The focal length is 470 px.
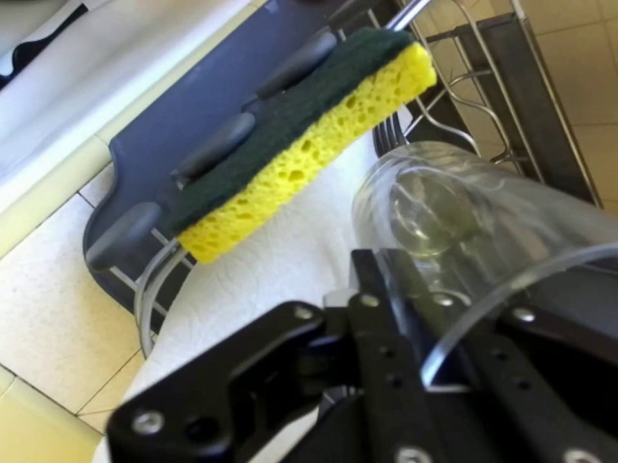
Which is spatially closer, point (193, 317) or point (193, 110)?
point (193, 317)

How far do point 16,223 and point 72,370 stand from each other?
0.105 metres

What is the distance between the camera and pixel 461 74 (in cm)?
38.1

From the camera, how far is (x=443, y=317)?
122 mm

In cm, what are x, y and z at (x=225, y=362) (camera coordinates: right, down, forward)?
(-1.8, 2.8, 10.1)

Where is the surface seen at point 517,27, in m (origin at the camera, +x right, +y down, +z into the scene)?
(0.139, -0.136, 0.322)

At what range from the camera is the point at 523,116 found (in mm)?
378

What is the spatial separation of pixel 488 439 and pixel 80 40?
481 millimetres

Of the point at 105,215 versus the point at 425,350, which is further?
the point at 105,215

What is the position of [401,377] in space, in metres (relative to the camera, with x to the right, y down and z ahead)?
(0.018, 0.028, 0.091)

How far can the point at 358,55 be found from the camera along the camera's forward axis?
176 millimetres

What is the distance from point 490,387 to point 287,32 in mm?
295

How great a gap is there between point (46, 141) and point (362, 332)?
308mm

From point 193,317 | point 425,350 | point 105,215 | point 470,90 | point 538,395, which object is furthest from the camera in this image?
point 470,90

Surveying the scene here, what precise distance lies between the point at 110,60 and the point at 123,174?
19.7cm

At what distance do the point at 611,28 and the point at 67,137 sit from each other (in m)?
0.446

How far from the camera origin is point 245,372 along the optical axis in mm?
98

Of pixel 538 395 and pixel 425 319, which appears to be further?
pixel 425 319

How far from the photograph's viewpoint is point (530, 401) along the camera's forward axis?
85mm

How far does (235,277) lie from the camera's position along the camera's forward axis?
0.218 metres

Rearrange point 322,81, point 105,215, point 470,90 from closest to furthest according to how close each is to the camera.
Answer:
point 322,81 < point 105,215 < point 470,90

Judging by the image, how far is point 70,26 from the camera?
433 mm

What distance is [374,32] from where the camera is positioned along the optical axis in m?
0.183
